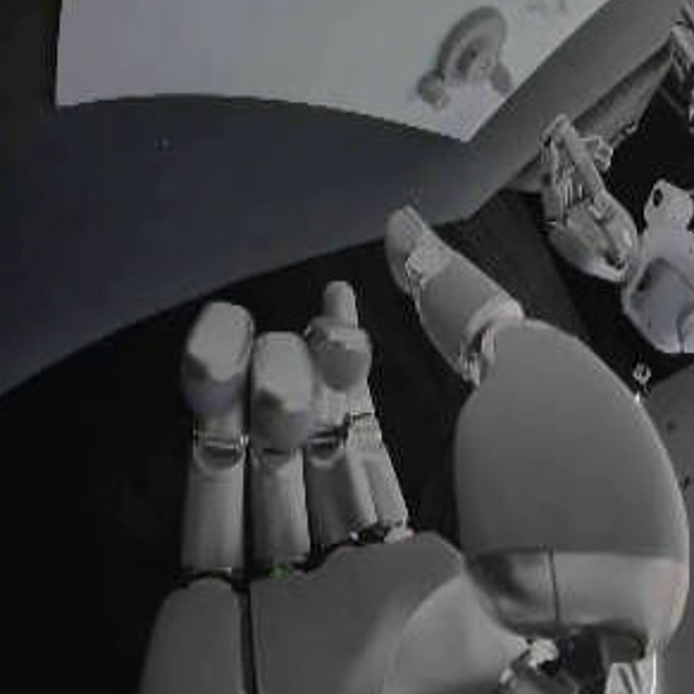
- Which is further into the scene, the spot at (163, 72) or the spot at (218, 153)?
[a] the spot at (218, 153) [b] the spot at (163, 72)
- [a] the spot at (218, 153)
- In this picture, how far from the camera is the spot at (425, 144)?
[a] 31.3 centimeters [b] 48.0 centimeters
- [a] 31.3 centimeters
- Depth estimate for the spot at (378, 25), please.
[a] 54.8 centimeters [b] 35.2 centimeters [c] 22.6 centimeters [d] 14.5 centimeters
- [d] 14.5 centimeters
- What distance is the spot at (490, 110) from the camera at?
[a] 47.8 centimeters [b] 75.1 centimeters [c] 19.3 centimeters [d] 30.4 centimeters
- [d] 30.4 centimeters
- From where the camera is, is the spot at (411, 191) the more distant one compared to the spot at (466, 101)?
[a] Yes [b] No
- [a] Yes
